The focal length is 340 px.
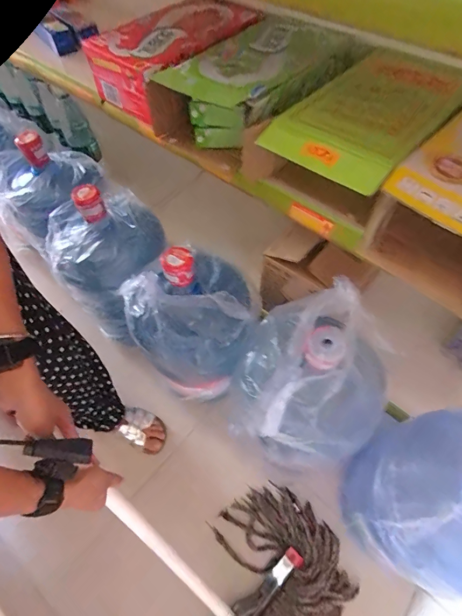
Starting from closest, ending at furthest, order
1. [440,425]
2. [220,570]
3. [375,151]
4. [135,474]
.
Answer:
[375,151] < [440,425] < [220,570] < [135,474]

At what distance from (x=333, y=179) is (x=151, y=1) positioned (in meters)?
0.87

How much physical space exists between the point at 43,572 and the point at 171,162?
1234mm

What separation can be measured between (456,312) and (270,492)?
2.024 ft

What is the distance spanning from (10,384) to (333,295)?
52.2cm

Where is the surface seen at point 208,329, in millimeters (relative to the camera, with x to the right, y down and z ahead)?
(-43, 42, 666)

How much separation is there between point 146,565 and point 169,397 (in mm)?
388

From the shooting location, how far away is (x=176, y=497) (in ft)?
2.83

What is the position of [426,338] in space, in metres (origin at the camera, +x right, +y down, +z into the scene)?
(0.507, 0.080, 0.892)

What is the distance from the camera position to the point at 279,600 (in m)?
0.73

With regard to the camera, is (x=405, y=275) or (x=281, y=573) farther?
(x=281, y=573)

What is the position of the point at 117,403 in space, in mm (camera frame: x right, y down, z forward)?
(-301, 251, 911)

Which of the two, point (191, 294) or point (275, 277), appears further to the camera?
point (275, 277)

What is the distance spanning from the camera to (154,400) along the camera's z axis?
0.98 meters

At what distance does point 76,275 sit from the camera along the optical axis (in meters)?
0.78

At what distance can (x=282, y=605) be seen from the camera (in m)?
0.72

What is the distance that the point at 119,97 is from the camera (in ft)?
2.57

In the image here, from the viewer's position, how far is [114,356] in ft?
3.32

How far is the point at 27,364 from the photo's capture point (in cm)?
39.2

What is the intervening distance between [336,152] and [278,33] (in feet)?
1.35

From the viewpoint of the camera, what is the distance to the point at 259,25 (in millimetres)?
740

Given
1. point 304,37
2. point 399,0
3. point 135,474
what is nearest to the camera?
point 399,0

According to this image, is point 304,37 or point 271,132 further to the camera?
point 304,37
